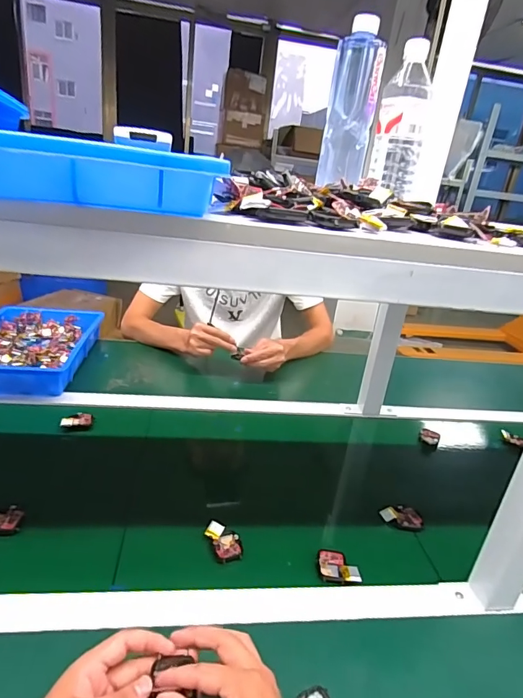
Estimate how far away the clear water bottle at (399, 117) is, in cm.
62.7
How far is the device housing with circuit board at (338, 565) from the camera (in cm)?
54.9
